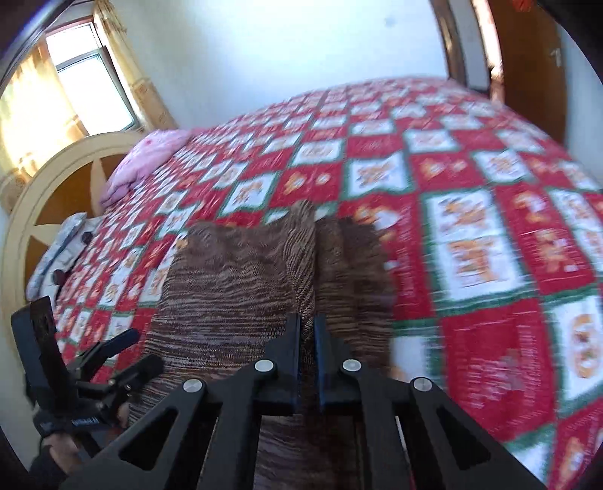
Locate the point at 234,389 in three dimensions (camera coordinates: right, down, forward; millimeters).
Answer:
(-21, 41, 61)

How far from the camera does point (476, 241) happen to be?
167 mm

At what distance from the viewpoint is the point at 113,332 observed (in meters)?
0.26

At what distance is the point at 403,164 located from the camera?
28.1 centimetres

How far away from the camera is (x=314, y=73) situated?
1.27 m

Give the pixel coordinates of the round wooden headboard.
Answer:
[49, 196]

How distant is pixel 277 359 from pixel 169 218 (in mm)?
456

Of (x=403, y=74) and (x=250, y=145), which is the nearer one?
(x=250, y=145)

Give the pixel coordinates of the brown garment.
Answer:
[234, 287]

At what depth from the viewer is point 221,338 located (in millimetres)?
144

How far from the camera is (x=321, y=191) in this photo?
0.955 feet

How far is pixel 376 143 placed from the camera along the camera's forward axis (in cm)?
34.3

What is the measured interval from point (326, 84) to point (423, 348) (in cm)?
178.1

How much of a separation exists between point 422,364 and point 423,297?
0.173 feet

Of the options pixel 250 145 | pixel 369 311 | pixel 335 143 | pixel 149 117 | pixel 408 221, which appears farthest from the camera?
pixel 149 117

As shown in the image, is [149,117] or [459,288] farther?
[149,117]

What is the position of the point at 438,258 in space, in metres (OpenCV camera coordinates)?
(0.117, 0.001, 0.174)

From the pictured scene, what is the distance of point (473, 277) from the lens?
0.15 m

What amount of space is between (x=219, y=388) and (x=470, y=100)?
79.8cm
